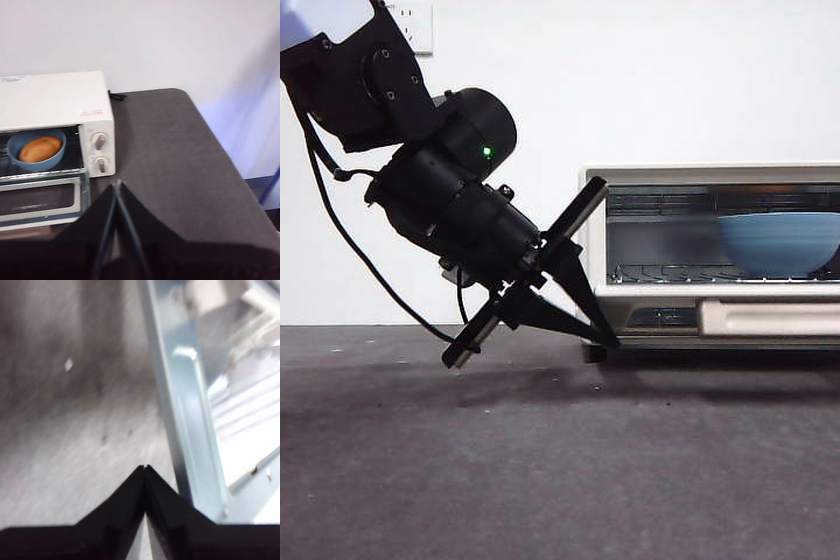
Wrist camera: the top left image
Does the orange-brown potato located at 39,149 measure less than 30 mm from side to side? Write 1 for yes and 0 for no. 0
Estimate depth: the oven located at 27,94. 591 mm
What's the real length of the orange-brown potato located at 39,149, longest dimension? 100 mm
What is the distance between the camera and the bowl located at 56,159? 587 mm
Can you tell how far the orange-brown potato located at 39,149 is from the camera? 571 mm
